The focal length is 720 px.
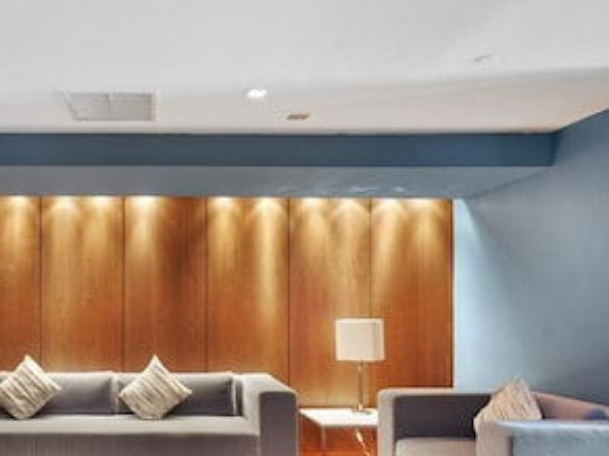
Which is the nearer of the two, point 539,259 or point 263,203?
point 539,259

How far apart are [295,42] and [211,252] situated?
3.10 m

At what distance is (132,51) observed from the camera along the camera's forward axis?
10.9 feet

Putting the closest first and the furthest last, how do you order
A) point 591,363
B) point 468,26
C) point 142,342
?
point 468,26 → point 591,363 → point 142,342

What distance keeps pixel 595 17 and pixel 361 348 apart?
9.89ft

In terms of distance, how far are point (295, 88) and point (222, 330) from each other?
272 cm

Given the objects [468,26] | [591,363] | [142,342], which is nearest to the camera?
[468,26]

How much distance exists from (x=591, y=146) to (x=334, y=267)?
2.30 meters

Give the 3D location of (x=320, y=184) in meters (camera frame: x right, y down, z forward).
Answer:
(0.09, -0.32, 5.58)

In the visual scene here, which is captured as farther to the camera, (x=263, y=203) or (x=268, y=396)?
(x=263, y=203)

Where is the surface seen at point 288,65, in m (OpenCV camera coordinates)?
(-0.10, -0.79, 3.64)

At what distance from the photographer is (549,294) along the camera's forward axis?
16.7 ft

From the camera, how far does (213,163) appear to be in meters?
4.96

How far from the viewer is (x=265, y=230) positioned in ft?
20.6

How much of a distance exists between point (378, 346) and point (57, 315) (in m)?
2.65

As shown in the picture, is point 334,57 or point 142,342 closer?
point 334,57

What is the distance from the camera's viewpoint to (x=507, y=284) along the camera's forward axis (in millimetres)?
5692

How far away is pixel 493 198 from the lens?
601cm

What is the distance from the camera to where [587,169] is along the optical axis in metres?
4.85

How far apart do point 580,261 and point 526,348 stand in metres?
0.87

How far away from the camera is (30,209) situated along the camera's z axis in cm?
586

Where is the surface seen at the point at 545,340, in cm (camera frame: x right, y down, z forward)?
(157, 77, 511)

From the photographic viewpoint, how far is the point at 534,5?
3089 millimetres
